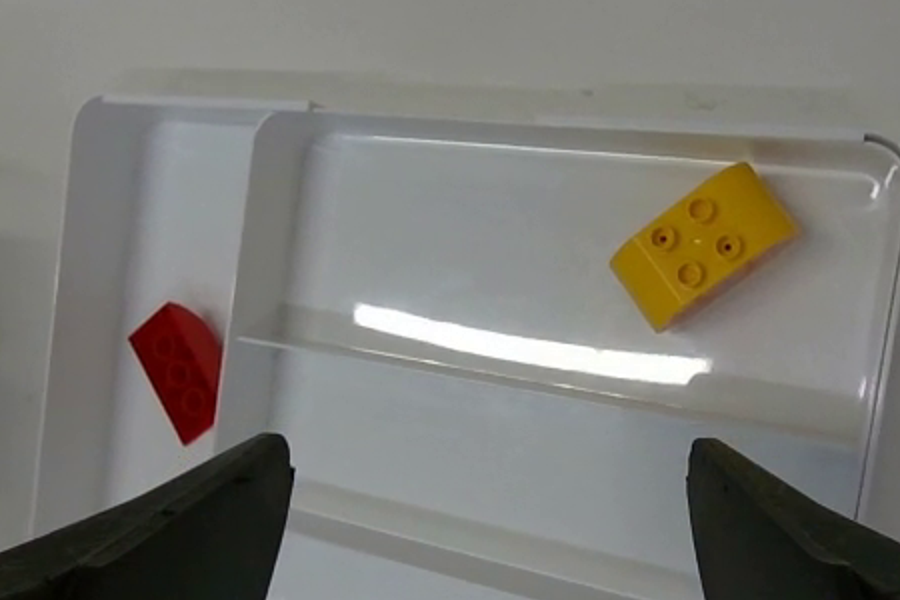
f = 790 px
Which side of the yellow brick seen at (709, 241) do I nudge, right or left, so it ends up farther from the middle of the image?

left

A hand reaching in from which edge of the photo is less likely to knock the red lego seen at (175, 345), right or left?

right

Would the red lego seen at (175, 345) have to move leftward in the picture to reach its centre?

no

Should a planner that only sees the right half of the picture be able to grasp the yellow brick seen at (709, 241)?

yes

